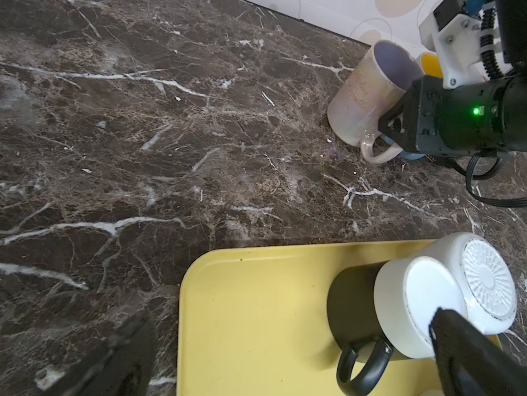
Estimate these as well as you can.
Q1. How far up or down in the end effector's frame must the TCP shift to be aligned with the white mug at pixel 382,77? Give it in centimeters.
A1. 3.0 centimetres up

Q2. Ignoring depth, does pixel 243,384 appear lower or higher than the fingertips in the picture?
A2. lower

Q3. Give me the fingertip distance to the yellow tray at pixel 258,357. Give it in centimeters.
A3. around 18.8 centimetres

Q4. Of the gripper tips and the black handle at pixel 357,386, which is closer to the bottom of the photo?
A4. the black handle at pixel 357,386

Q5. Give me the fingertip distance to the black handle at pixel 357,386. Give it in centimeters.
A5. around 17.3 centimetres

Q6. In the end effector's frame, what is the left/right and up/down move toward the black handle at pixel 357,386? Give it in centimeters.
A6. 5.1 centimetres right and 15.3 centimetres down

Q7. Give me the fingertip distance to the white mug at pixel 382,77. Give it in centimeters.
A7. around 29.5 centimetres

